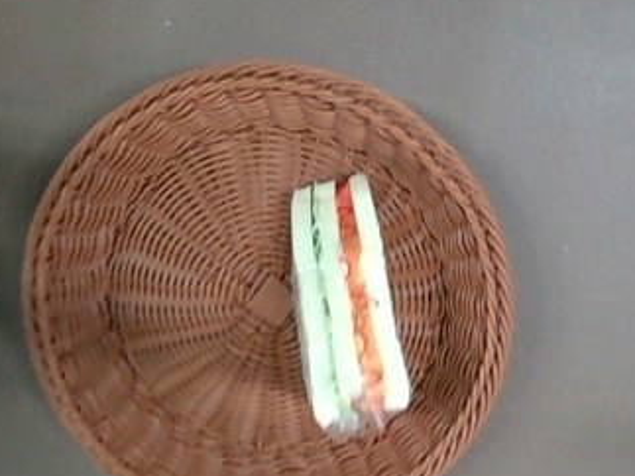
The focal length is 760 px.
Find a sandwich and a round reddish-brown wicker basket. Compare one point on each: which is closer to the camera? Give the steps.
Sandwich: pixel (350, 307), depth ≈ 40.8 cm
Round reddish-brown wicker basket: pixel (128, 323), depth ≈ 49.1 cm
Comparison: 40.8 < 49.1
Answer: sandwich
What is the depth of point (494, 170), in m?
0.481
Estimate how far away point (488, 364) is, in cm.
46.0
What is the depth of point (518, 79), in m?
0.468
